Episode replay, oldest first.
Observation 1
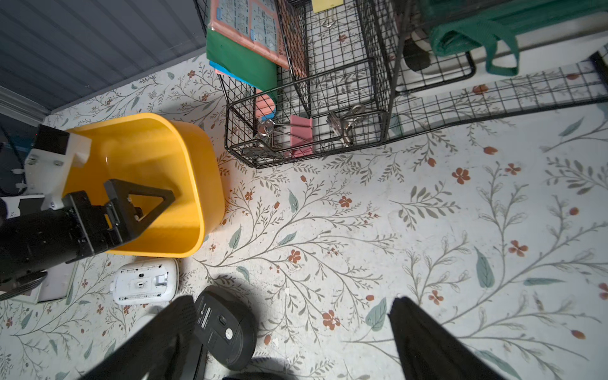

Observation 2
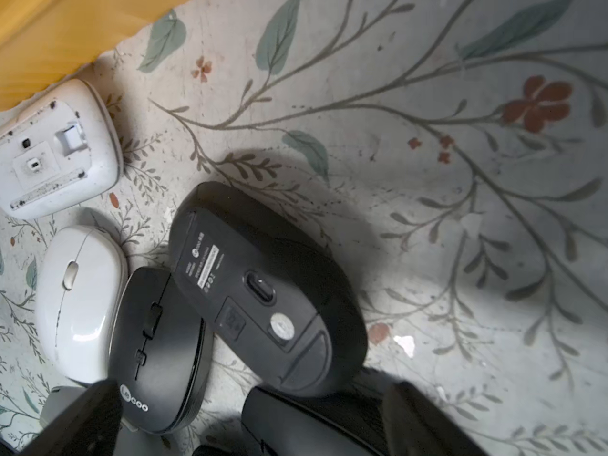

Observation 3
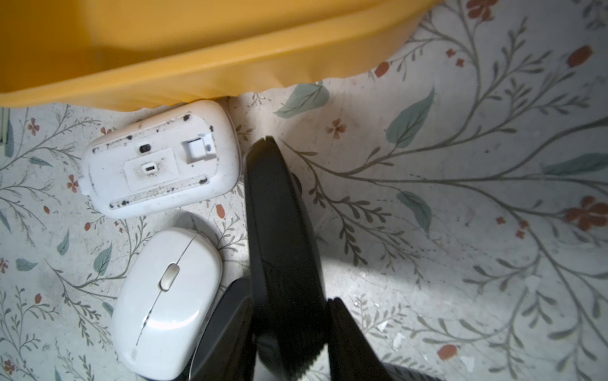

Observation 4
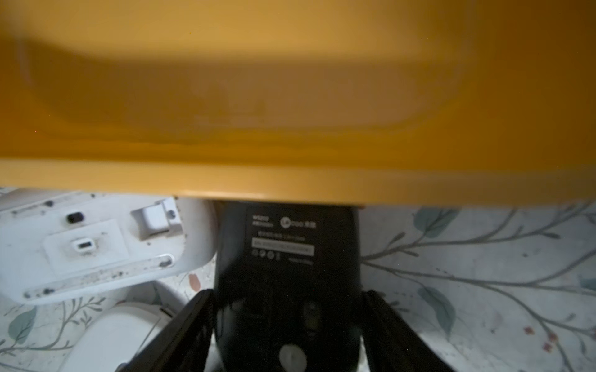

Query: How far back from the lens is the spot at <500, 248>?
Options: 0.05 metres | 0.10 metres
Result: 0.10 metres
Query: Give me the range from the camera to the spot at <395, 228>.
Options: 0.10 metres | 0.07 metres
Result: 0.10 metres
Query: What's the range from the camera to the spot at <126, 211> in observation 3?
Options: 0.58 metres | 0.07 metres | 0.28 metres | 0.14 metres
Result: 0.14 metres
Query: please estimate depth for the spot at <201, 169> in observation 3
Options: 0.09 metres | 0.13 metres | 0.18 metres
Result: 0.13 metres
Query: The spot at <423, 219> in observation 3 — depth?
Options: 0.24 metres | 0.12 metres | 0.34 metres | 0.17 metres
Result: 0.12 metres
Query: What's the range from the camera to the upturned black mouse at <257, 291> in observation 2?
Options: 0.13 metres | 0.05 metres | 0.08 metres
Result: 0.13 metres
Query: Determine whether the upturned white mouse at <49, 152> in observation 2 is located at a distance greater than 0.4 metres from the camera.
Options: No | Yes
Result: No
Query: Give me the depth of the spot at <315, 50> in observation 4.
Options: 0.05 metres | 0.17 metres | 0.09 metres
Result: 0.09 metres
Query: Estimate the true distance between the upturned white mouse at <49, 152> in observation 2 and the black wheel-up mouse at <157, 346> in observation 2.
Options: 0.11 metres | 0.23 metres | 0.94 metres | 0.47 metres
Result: 0.11 metres
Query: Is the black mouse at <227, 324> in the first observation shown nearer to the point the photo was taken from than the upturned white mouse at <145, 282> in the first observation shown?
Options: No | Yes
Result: Yes
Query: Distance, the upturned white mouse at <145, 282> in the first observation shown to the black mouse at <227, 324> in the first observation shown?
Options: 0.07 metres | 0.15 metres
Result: 0.15 metres
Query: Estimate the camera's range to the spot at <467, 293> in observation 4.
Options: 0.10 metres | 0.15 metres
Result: 0.10 metres
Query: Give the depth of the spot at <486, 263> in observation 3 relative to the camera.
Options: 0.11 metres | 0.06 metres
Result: 0.11 metres
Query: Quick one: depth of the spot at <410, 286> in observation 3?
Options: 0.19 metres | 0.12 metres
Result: 0.12 metres
